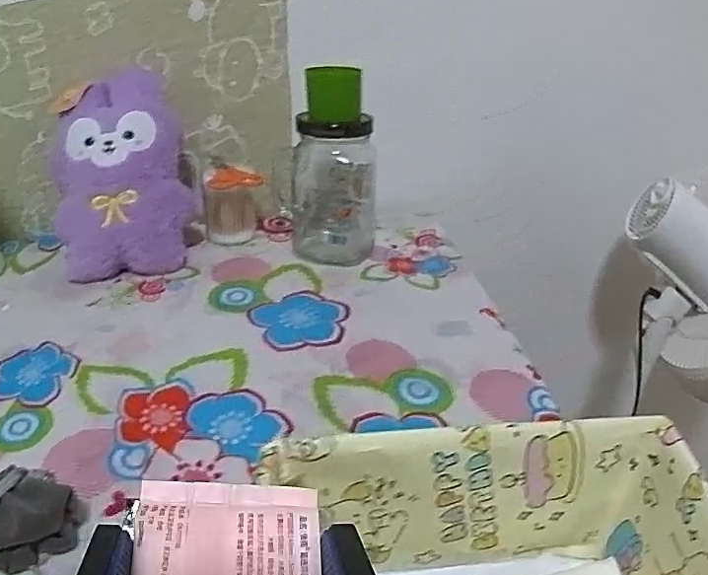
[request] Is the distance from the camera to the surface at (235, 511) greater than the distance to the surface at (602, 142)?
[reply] No.
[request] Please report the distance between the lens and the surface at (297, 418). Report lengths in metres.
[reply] 0.393
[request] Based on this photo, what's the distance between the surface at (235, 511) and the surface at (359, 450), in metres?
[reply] 0.121
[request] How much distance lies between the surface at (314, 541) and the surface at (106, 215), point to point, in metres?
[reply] 0.488
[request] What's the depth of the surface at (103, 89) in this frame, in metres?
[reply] 0.580
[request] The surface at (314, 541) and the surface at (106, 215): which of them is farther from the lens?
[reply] surface at (106, 215)
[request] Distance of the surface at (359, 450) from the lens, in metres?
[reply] 0.235
